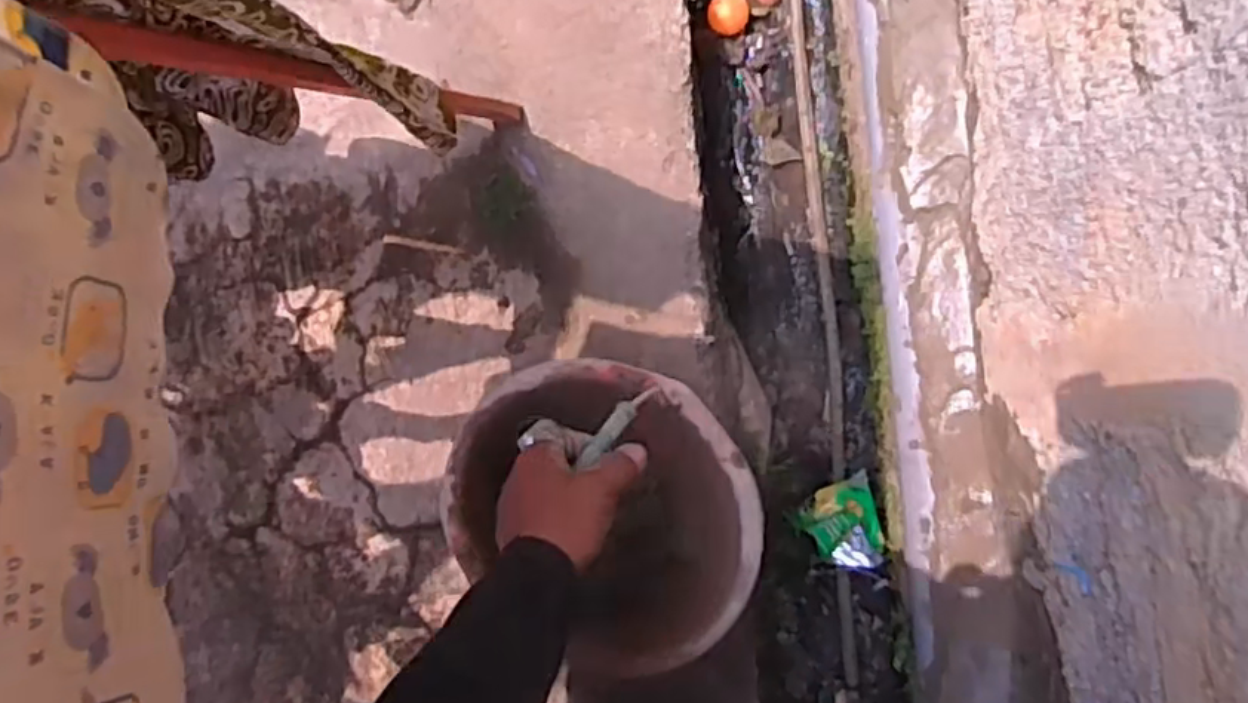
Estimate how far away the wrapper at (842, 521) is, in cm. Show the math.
Edge pixels: (834, 482), (873, 572)
True size ≈ 14.4 cm
Size in the image = √((873 - 834)² + (572 - 482)²) = 98 px
Focal length ≈ 910 px
Distance from the camera = focal length × true size / size in the image = 910 × 14.4 / 98 = 133.7 cm
